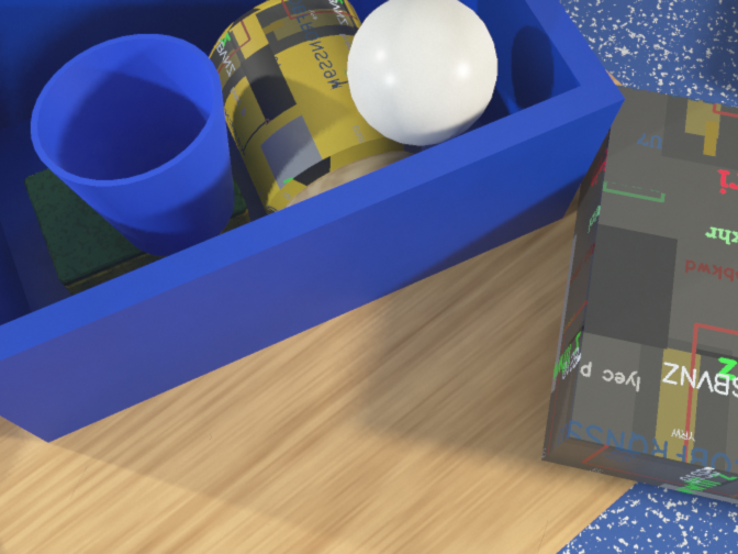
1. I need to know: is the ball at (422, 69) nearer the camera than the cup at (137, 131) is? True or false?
True
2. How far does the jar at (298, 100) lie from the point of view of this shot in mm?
407 mm
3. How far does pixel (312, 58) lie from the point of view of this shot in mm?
412 mm
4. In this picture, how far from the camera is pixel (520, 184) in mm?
409 mm
